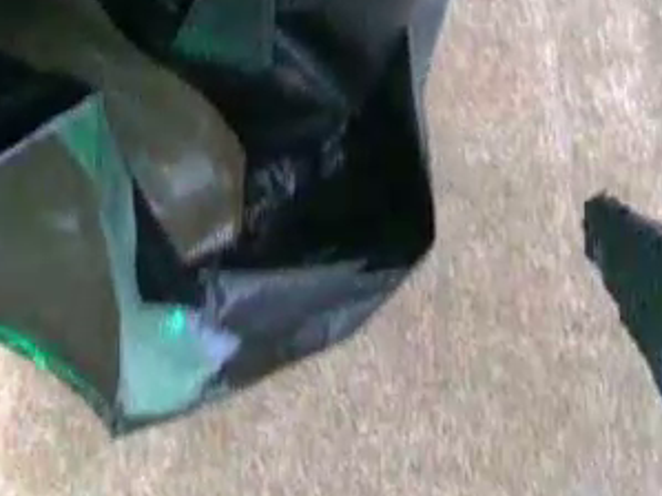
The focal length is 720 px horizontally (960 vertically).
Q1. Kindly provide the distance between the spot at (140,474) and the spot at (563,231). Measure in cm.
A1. ~27.0 cm

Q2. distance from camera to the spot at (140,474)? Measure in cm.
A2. It's 39.2 cm away.

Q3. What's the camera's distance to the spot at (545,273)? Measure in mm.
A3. I'd say 446 mm.

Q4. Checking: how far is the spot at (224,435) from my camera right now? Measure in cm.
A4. Approximately 40.2 cm.

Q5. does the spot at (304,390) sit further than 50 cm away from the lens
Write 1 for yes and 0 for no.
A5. 0

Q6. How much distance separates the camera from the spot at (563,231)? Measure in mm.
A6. Approximately 455 mm.

